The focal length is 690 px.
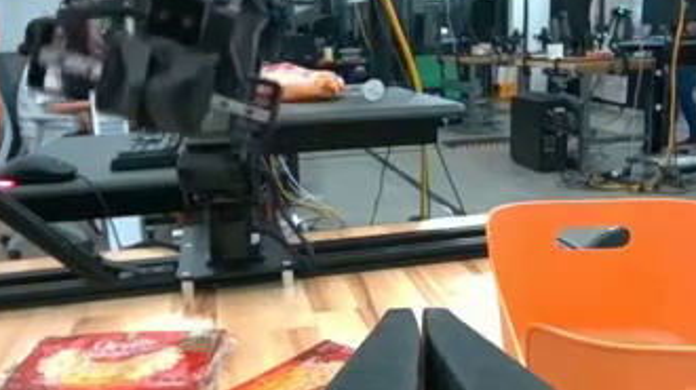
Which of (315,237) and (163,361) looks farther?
(315,237)

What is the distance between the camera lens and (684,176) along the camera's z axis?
417.2cm

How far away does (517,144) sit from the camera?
192.81 inches

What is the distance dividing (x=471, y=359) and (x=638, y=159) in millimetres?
4547

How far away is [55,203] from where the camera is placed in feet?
3.26

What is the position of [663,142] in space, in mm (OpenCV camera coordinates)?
(1960, -326, 4195)

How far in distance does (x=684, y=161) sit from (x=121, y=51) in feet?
14.21

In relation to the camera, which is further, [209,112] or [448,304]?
[448,304]

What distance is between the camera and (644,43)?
393.1cm

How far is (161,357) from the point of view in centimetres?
56.5

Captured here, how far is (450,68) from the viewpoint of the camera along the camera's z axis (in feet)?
17.63

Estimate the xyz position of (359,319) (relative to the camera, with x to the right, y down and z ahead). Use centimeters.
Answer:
(1.2, 11.9, 64.9)

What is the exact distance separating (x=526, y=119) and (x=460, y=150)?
643 millimetres

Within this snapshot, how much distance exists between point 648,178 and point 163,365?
4.13 meters

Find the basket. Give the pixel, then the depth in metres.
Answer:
(692, 329), 0.524 metres

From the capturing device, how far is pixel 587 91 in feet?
14.51

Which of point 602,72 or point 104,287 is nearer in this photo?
point 104,287

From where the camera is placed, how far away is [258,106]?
54.6 cm
